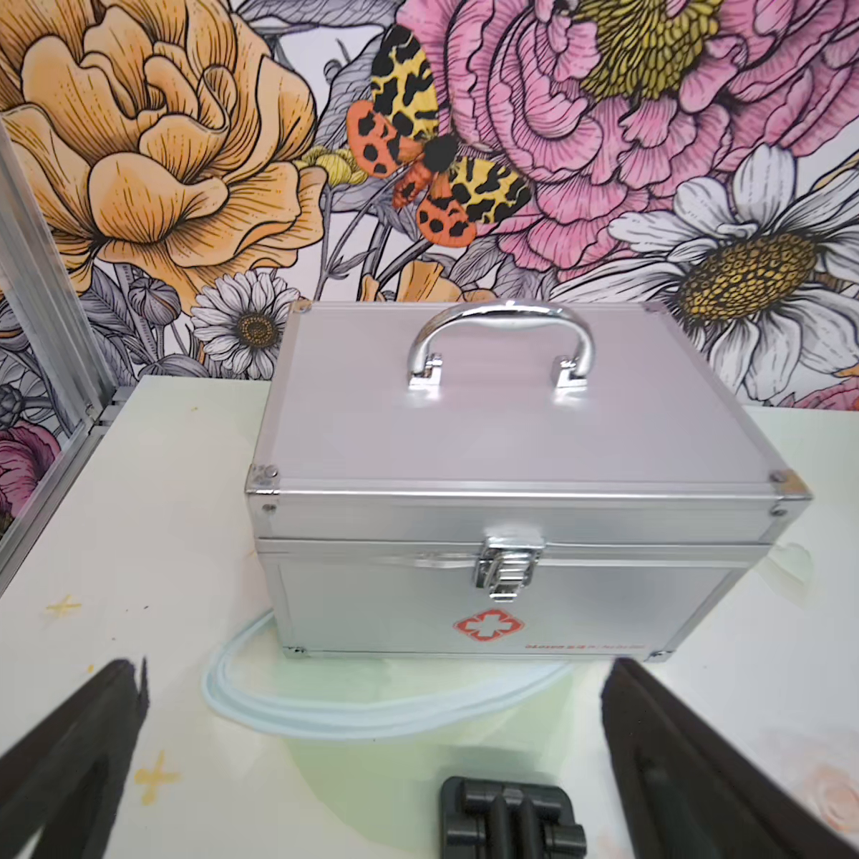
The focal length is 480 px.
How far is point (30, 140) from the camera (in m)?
0.377
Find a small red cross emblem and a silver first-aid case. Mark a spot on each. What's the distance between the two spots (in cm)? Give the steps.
Small red cross emblem: at (484, 628), depth ≈ 29.0 cm
Silver first-aid case: at (517, 487), depth ≈ 21.5 cm
Difference in the image plane ≈ 9.0 cm
Depth difference = 29.0 - 21.5 = 7.5 cm
Distance = sqrt(difference in the image plane^2 + depth difference^2) = sqrt(9.0^2 + 7.5^2) = 11.7 cm
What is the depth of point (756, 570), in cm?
37.0
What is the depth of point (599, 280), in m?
0.433
